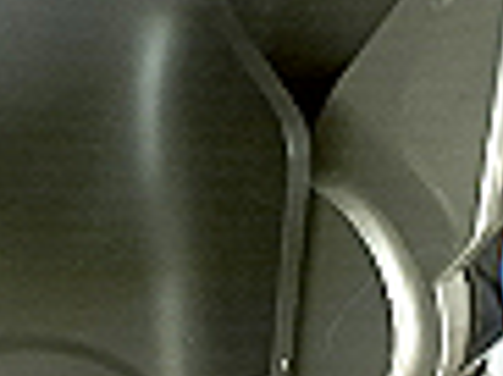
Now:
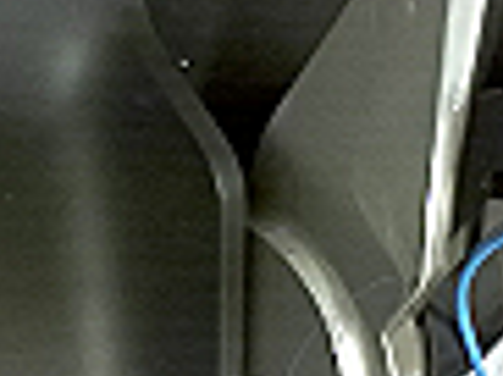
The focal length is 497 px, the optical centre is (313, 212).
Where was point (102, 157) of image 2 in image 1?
[179, 118]
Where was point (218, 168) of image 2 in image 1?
[288, 129]
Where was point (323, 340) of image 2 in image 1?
[378, 289]
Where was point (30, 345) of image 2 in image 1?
[109, 288]
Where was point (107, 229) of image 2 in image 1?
[181, 185]
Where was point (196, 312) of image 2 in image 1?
[258, 264]
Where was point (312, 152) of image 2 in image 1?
[374, 116]
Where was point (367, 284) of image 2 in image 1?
[422, 236]
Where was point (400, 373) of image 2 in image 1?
[450, 322]
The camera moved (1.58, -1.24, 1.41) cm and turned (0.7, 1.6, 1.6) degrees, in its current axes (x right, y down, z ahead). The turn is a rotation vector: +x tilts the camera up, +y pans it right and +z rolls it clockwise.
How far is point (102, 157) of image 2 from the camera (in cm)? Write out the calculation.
Match in image 1: (179, 118)
Lens distortion: small
With the camera's turn undone = (179, 118) rotated by (-0.7, -1.6, -1.6) degrees = (162, 128)
Disparity in x = 162 − 102 = 60 px
Pixels from centre = 162 − 313 = -151 px
Depth = (focal length × move right − pixels from centre × move ahead) / disparity = (497 × 1.58 − (-151) × 1.41) / 60 = (785.26 − (-212.91)) / 60 = 998.17 / 60 = 16.6 cm
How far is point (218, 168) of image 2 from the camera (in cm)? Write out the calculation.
Match in image 1: (288, 129)
Lens distortion: small
With the camera's turn undone = (288, 129) rotated by (-0.7, -1.6, -1.6) degrees = (272, 136)
Disparity in x = 272 − 218 = 54 px
Pixels from centre = 272 − 313 = -41 px
Depth = (focal length × move right − pixels from centre × move ahead) / disparity = (497 × 1.58 − (-41) × 1.41) / 54 = (785.26 − (-57.81)) / 54 = 843.07 / 54 = 15.6 cm
